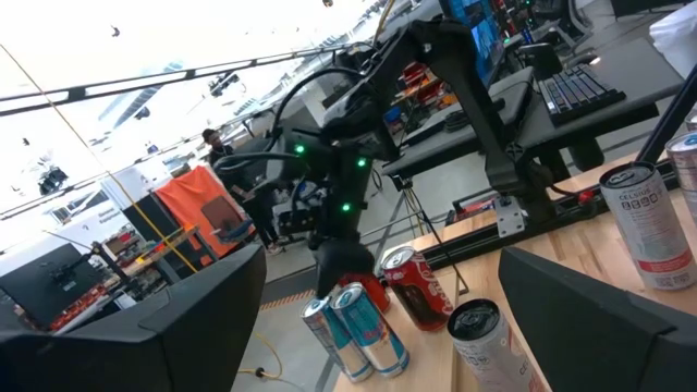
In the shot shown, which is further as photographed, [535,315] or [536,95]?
[536,95]

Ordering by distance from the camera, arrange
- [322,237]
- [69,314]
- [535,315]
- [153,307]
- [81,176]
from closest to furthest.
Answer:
[153,307] → [535,315] → [322,237] → [69,314] → [81,176]

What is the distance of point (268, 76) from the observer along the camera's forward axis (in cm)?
527.9

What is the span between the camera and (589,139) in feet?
2.77

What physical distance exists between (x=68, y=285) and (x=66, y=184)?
1.84 metres

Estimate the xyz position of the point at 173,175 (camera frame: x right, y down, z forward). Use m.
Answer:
(-2.418, -0.320, 4.775)

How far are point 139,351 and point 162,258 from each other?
4.66 metres

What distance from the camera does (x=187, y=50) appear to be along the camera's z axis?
3.99m

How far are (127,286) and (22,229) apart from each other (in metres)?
1.59

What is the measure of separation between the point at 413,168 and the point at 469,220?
337 millimetres

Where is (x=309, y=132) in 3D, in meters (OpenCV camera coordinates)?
(-0.050, -0.080, 0.420)

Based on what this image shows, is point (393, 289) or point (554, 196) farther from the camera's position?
point (554, 196)

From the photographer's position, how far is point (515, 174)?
61.1 cm

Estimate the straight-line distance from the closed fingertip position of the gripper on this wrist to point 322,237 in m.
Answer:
0.34

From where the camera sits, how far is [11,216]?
137.53 inches

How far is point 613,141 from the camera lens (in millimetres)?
2195

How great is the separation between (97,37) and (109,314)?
2.59m

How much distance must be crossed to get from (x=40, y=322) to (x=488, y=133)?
3.06 meters

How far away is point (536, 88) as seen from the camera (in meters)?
1.28

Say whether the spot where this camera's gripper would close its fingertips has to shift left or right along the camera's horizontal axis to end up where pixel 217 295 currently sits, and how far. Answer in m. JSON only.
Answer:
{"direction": "left", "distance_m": 0.039}

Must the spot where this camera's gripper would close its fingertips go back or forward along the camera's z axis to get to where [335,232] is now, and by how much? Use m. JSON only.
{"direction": "forward", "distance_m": 0.336}

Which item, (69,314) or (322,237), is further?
(69,314)

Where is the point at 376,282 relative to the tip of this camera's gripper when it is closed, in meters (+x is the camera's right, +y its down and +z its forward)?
(0.035, 0.132, 0.531)

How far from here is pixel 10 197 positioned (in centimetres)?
358.5

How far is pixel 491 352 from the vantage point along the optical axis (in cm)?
32.5

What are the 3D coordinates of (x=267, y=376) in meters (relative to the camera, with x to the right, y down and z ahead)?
(-0.578, 1.214, 2.408)

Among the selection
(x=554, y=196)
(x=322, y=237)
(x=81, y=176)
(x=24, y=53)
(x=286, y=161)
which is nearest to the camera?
(x=286, y=161)
